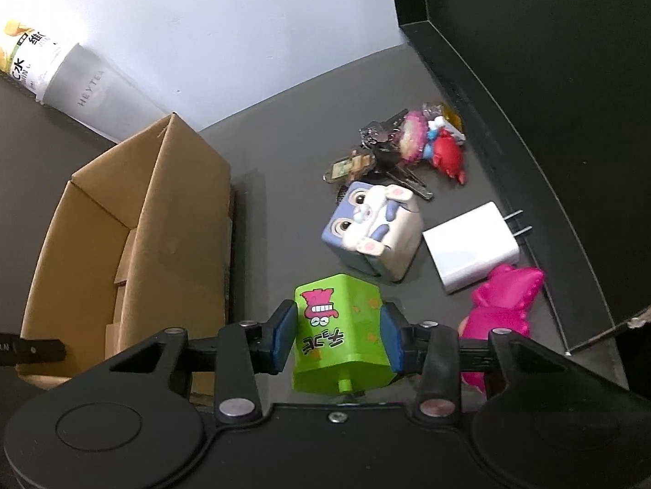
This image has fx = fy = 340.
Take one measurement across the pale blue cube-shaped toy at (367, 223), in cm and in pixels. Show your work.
Real span ≈ 5.5 cm
Edges: (335, 209), (418, 245)
Apparent span = sqrt((418 - 335)^2 + (245 - 209)^2) = 90 px
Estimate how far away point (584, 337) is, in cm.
13.7
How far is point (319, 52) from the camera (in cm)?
34.9
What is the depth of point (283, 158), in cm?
30.0
